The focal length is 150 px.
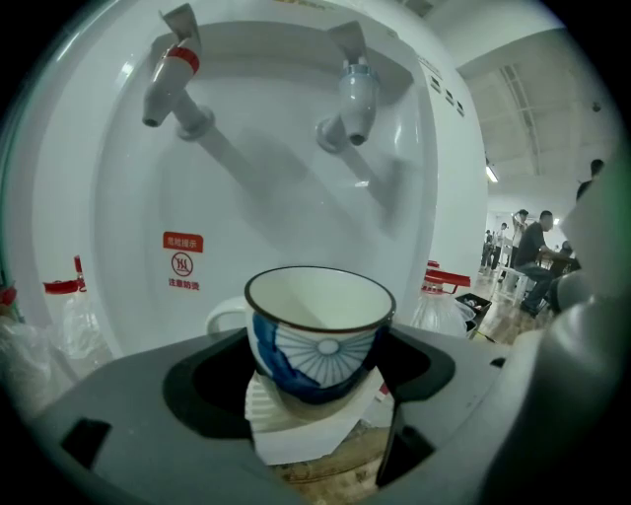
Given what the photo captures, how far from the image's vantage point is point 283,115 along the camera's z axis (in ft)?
0.257

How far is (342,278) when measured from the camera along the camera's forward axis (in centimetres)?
10.9

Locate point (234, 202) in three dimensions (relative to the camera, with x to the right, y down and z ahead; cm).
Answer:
(-5.4, -3.3, 8.9)

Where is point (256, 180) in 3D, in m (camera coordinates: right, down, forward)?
(-0.039, -0.047, 0.088)

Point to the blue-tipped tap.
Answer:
[354, 93]

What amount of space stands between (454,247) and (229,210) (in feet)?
2.525

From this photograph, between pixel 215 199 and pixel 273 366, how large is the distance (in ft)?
0.348

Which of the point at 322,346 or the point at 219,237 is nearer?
the point at 322,346

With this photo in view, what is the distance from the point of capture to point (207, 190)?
8.2 centimetres

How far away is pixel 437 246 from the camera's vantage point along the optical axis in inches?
19.42

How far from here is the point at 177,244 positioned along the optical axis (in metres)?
0.086

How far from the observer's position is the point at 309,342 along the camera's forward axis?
0.057 meters

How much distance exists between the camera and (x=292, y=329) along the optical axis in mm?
57

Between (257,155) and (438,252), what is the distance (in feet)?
2.203

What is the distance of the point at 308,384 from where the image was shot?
0.061 meters

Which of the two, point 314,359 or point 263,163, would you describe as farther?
point 263,163

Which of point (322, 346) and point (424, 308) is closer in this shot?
point (322, 346)

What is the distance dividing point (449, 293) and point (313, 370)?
39.3 centimetres
